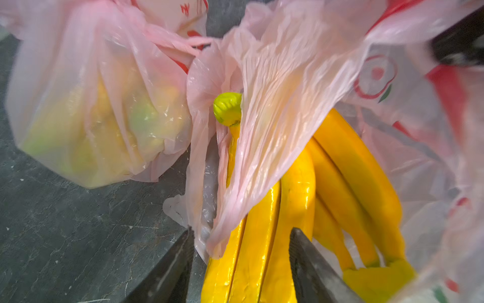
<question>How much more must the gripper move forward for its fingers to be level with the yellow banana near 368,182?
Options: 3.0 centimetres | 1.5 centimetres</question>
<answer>3.0 centimetres</answer>
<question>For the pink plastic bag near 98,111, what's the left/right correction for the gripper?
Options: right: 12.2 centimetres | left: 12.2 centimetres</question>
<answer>left: 12.2 centimetres</answer>
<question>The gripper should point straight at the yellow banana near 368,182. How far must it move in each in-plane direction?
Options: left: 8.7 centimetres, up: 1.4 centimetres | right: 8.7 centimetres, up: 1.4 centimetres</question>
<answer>right: 8.7 centimetres, up: 1.4 centimetres</answer>
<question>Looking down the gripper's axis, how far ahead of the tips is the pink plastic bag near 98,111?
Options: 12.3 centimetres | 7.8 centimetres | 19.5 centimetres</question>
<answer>7.8 centimetres</answer>
